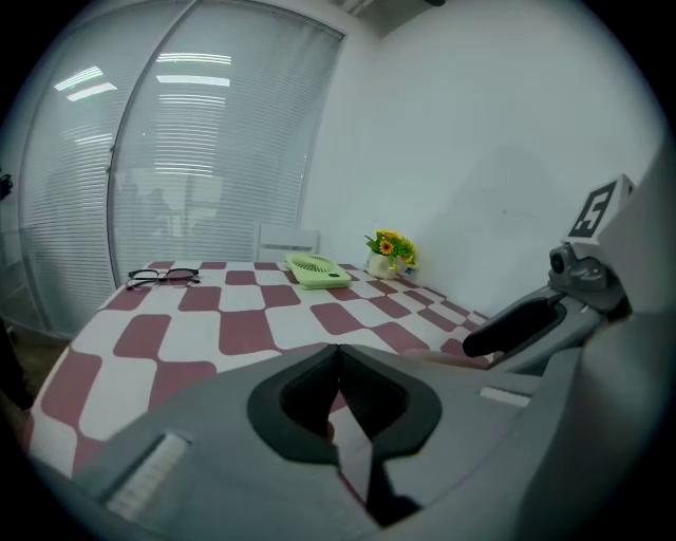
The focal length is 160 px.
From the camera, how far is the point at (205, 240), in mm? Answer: 648 mm from the camera.
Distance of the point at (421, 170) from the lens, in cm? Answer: The point at (421, 170) sits about 51.8 cm away.
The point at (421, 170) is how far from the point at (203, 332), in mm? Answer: They're about 766 mm apart.
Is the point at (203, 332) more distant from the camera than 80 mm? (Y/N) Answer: Y
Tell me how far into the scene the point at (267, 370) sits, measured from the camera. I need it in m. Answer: Roughly 0.069 m from the viewpoint.
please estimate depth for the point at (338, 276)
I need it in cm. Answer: Maybe 36.4 cm.
